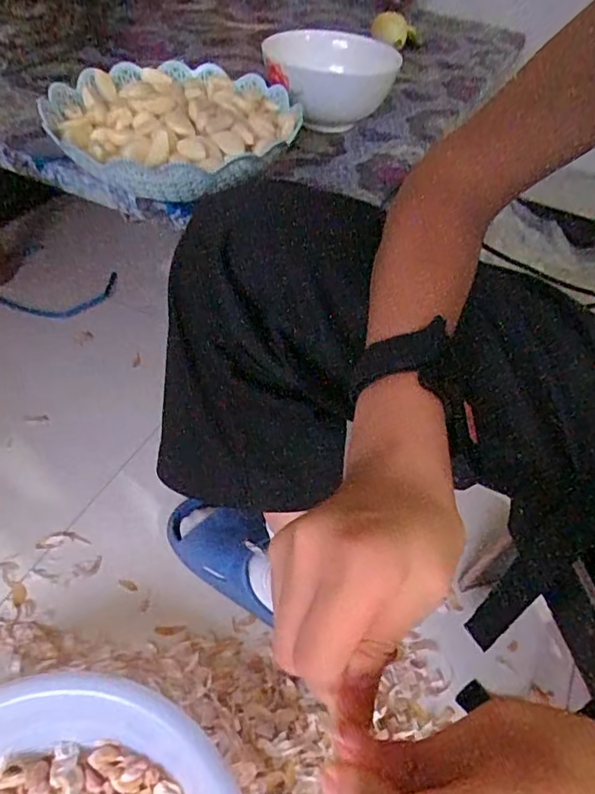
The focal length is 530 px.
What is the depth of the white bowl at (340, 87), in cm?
54.3
